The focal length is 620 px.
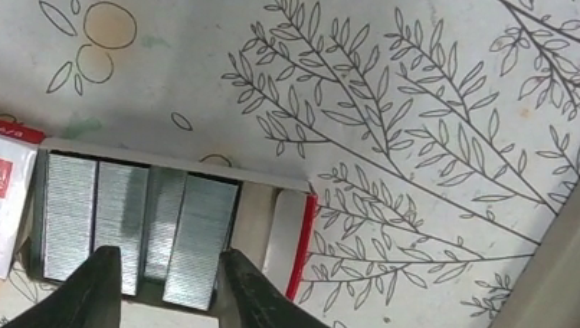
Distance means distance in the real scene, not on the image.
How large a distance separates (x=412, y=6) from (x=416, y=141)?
0.031 m

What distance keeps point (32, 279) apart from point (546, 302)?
0.128m

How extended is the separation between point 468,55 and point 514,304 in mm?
64

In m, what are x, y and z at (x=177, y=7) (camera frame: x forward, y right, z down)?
(0.141, -0.026, -0.036)

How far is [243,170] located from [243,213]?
1.1 cm

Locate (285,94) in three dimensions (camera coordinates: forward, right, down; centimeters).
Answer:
(14.9, -0.2, -1.6)

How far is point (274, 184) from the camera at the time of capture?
150 mm

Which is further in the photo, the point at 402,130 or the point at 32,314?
the point at 402,130

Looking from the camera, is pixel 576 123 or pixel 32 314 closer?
pixel 32 314

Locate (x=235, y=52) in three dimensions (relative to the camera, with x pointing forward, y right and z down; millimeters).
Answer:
(145, -13, -26)

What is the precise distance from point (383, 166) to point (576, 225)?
45 millimetres

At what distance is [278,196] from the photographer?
149 millimetres

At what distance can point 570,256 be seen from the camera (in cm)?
15.7

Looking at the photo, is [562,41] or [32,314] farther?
[562,41]

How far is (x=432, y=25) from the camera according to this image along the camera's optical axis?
14.5 cm

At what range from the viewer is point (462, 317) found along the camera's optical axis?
6.72 inches

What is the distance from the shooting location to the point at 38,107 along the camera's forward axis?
148 millimetres

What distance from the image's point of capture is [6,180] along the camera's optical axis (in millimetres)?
142

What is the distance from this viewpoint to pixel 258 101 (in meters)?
0.150

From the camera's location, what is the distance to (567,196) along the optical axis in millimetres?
160
